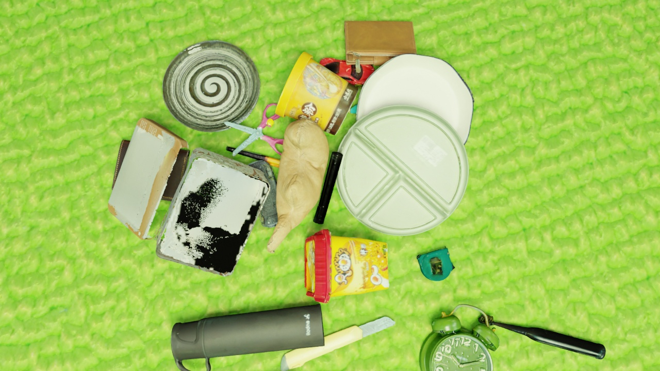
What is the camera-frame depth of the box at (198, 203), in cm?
77.0
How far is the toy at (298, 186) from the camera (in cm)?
78.0
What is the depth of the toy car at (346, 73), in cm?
87.9
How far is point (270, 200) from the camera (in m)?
0.816
